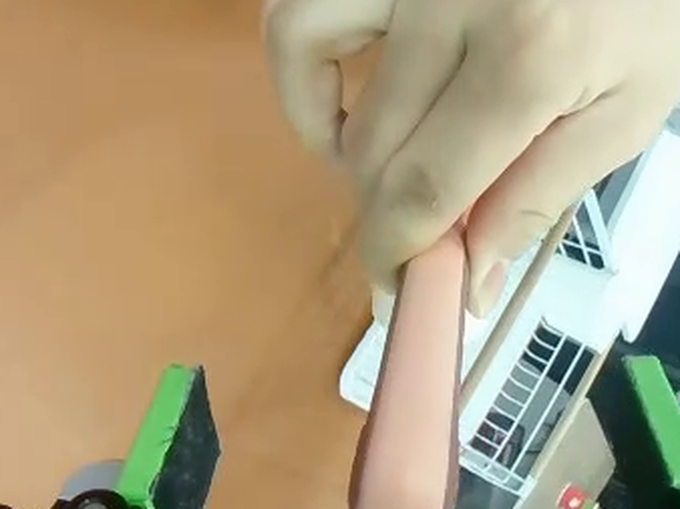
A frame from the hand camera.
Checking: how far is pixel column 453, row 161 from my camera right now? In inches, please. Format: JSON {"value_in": 7.5}
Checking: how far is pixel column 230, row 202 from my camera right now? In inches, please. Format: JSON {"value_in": 20.8}
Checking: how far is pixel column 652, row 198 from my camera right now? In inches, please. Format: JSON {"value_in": 47.7}
